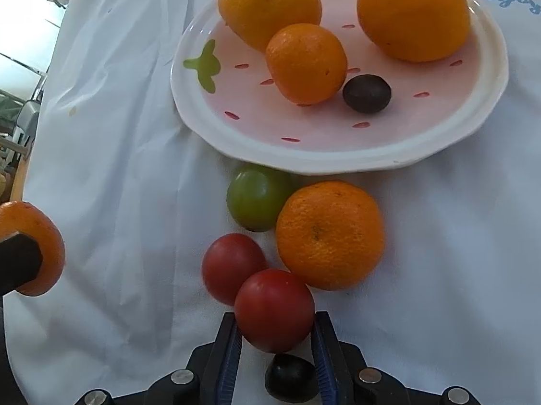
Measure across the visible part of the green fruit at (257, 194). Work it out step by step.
True size ≈ 2.9 cm
Edge pixels: (241, 225), (272, 168)
Apparent size = √((272 - 241)² + (225 - 168)²) = 65 px
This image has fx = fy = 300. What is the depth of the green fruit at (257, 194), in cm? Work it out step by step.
Depth = focal length × true size / apparent size = 300 × 2.9 / 65 = 13.4 cm
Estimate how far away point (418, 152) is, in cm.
10.2
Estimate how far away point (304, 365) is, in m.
0.111
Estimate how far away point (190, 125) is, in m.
0.138
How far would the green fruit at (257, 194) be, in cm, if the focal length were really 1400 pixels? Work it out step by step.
Depth = focal length × true size / apparent size = 1400 × 2.9 / 65 = 62.5 cm
